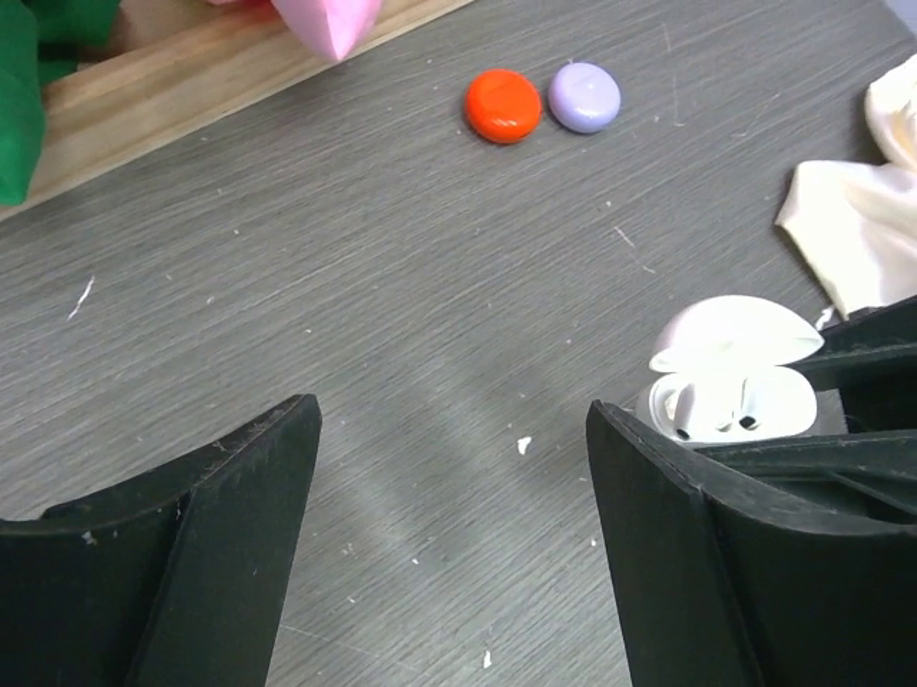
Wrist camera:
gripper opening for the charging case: 5 cm
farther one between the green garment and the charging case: The green garment
